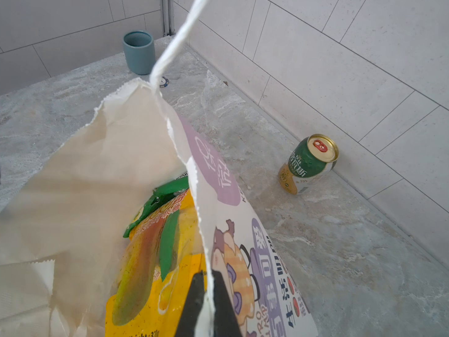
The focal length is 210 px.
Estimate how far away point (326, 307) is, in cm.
33.3
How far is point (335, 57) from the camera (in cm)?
37.8
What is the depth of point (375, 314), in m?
0.336
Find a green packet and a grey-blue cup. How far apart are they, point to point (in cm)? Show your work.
Green packet: pixel (151, 205), depth ≈ 24.4 cm
Grey-blue cup: pixel (139, 42), depth ≈ 54.0 cm
Offset across the image ≈ 36.3 cm
Depth offset = 54.0 − 24.4 = 29.6 cm
Straight-line distance = √(offset across the image² + depth offset²) = √(36.3² + 29.6²) = 46.8 cm
